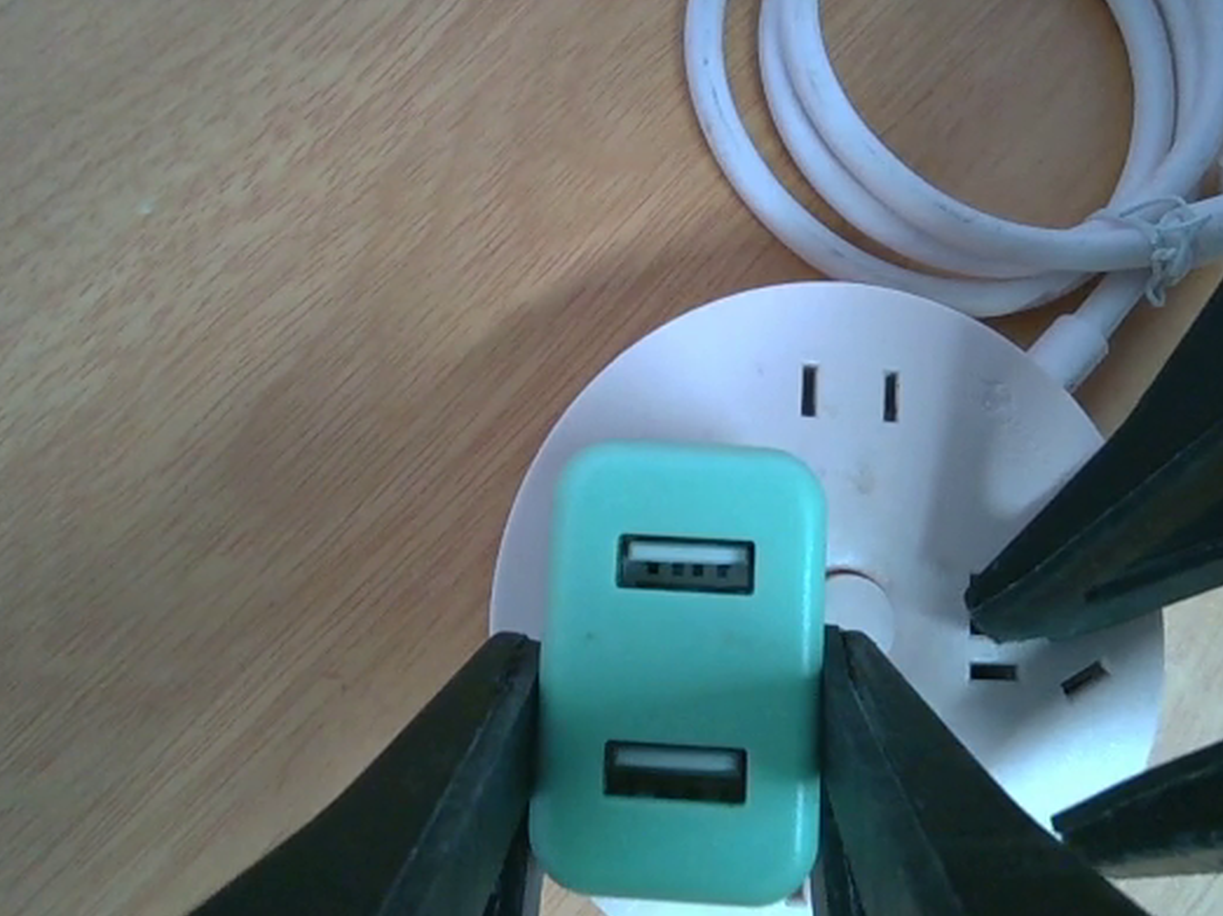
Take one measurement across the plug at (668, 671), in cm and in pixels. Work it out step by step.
Real size ≈ 2.5 cm
Edges: (541, 664), (819, 680)
Size in pixels = √((819 - 541)² + (680 - 664)²) = 278 px
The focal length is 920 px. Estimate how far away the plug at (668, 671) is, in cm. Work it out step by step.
Distance = focal length × real size / size in pixels = 920 × 2.5 / 278 = 8.3 cm
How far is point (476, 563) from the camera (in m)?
0.152
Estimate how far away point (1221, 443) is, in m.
0.100
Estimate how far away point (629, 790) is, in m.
0.080
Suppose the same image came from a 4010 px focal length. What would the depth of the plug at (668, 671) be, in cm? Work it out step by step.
Distance = focal length × real size / size in pixels = 4010 × 2.5 / 278 = 36.1 cm
